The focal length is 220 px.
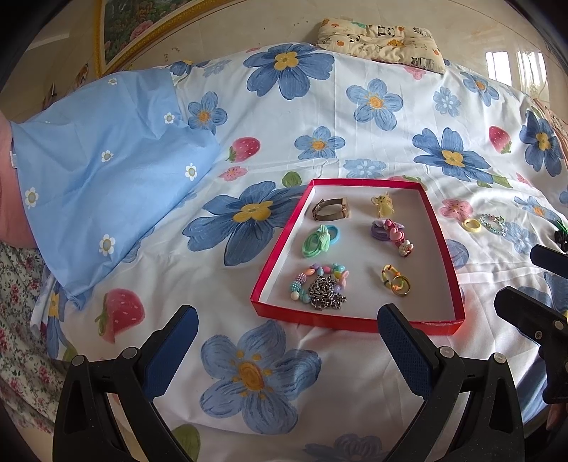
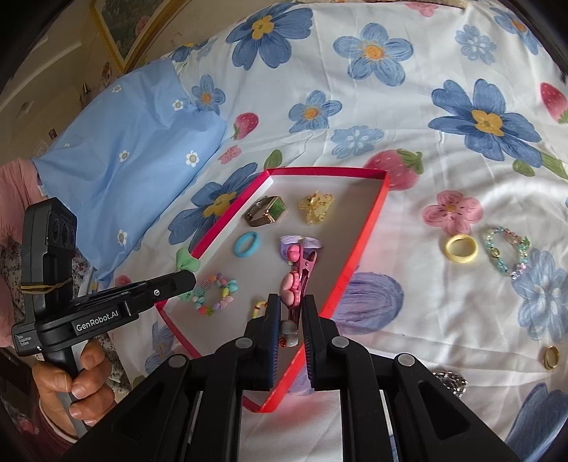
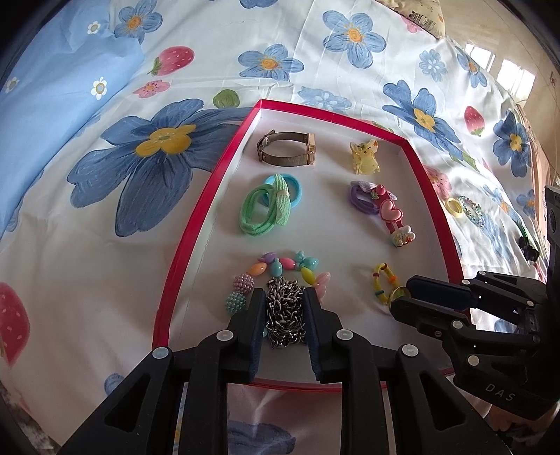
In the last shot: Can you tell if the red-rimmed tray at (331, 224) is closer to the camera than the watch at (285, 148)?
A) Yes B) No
A)
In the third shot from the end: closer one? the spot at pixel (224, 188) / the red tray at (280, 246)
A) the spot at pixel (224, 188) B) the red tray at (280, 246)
B)
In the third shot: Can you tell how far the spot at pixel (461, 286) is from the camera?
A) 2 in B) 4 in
B)
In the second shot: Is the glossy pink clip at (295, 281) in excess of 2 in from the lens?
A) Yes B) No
A)
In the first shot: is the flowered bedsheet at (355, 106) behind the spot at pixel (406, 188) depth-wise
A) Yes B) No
A)
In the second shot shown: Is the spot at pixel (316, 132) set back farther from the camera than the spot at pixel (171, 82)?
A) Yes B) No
B)
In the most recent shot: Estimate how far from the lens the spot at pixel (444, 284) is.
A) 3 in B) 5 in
B)
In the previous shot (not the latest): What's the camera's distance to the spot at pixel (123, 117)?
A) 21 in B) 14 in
A)
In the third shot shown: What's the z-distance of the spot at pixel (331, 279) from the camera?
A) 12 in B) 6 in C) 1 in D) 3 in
B)
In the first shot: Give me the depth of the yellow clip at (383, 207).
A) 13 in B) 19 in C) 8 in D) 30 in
A)
